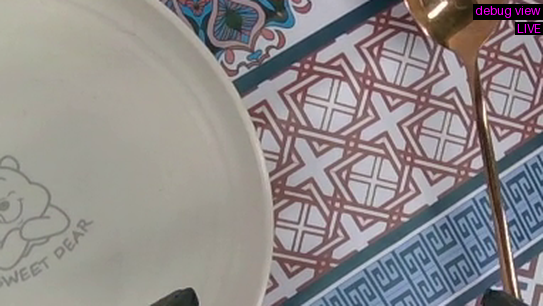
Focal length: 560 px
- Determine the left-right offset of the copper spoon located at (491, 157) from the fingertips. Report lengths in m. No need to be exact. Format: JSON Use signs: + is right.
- {"right_m": 0.06}
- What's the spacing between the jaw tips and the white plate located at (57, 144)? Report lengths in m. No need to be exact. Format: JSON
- {"result_m": 0.14}
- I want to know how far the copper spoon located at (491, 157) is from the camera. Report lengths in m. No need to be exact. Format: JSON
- {"result_m": 0.24}
